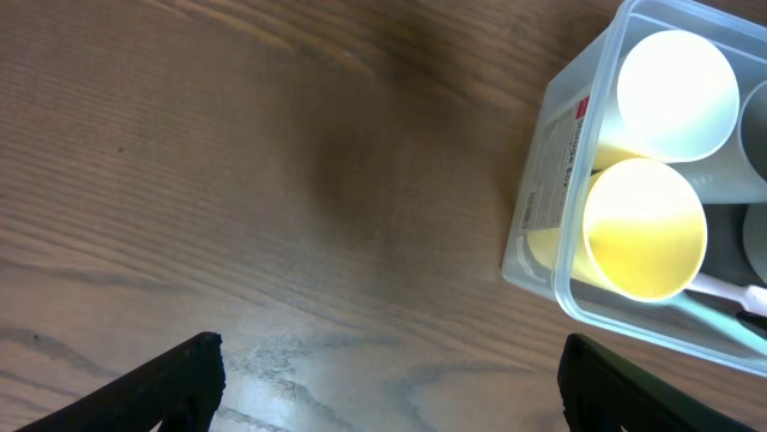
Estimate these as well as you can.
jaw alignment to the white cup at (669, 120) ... Right 162 mm and up 24 mm.
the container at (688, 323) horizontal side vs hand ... Right.
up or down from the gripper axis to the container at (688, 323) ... Down.
